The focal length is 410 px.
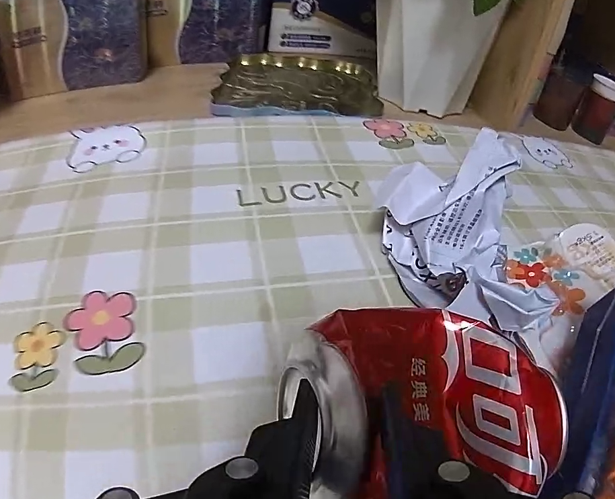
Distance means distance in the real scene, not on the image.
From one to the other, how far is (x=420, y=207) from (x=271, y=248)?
9.2 cm

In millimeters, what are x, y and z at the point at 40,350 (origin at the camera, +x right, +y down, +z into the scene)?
(-141, 48, 179)

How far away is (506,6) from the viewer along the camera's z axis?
1.259 ft

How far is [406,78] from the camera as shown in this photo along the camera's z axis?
470 mm

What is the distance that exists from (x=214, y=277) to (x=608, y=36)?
94.3 centimetres

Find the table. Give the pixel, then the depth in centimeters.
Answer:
[78, 268], 22.1 centimeters

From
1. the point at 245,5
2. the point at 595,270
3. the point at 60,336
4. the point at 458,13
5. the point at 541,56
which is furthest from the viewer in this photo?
the point at 245,5

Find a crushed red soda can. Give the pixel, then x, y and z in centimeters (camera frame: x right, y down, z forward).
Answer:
[480, 400], at (5.8, 5.1, 12.4)

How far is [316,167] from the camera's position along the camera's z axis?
32.1 cm

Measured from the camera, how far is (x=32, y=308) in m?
0.196

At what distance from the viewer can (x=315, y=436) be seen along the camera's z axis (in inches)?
3.83

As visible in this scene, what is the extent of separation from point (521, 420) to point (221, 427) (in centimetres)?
12.2

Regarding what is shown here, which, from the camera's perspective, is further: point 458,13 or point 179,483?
point 458,13

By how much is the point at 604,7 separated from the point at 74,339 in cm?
105.7

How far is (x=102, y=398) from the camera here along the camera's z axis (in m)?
0.166

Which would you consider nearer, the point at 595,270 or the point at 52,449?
the point at 52,449

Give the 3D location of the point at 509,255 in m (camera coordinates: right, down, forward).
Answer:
(0.143, 0.002, 0.268)

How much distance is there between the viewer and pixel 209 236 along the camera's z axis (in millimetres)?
252

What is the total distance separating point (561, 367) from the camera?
17.9cm
